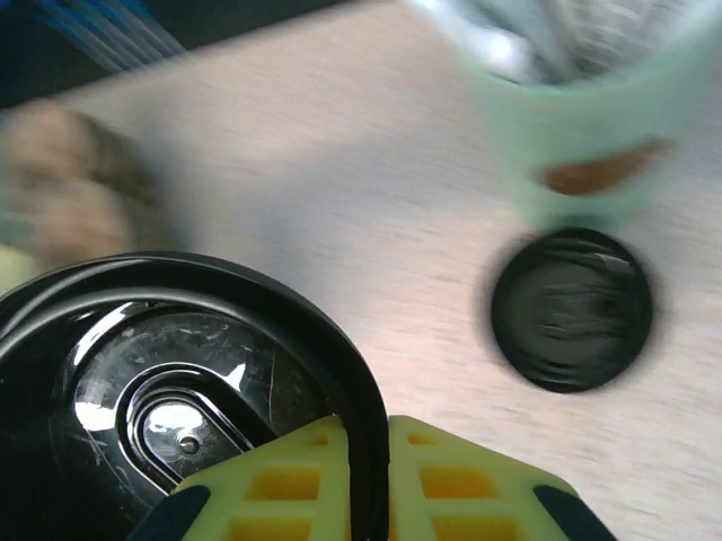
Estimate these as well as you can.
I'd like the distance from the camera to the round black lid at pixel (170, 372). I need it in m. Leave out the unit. 0.101
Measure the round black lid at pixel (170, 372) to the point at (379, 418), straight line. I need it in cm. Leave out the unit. 5.1
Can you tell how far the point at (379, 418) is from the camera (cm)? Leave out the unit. 8.2
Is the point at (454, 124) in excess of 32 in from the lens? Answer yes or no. no
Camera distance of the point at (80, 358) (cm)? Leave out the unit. 10.0
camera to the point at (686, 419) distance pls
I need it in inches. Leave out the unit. 9.6
